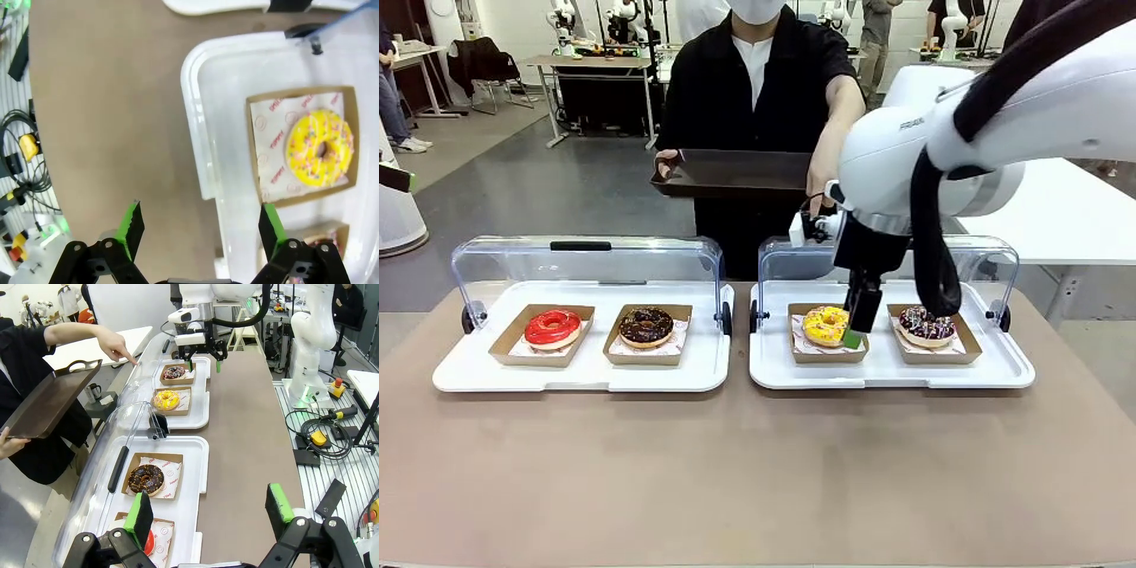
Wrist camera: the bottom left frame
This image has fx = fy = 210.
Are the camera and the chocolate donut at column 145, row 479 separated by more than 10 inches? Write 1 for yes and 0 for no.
1
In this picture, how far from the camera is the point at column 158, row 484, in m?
0.523
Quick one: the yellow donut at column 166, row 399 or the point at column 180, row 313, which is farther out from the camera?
yellow donut at column 166, row 399
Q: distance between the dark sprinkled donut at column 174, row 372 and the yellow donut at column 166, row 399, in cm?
17.5
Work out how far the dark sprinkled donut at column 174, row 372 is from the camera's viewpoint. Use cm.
86.3
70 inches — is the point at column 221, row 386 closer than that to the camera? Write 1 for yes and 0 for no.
1
